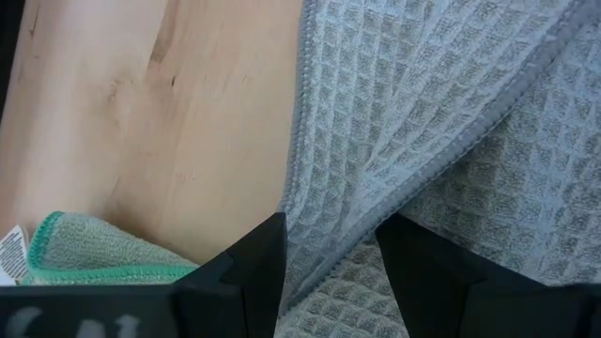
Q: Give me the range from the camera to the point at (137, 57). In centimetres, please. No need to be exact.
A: 14
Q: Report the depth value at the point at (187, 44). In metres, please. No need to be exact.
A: 0.13
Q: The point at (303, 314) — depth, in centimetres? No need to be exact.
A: 11
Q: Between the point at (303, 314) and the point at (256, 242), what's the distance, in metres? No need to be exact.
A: 0.05
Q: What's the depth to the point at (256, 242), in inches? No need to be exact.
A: 3
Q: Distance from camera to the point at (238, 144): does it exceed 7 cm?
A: Yes
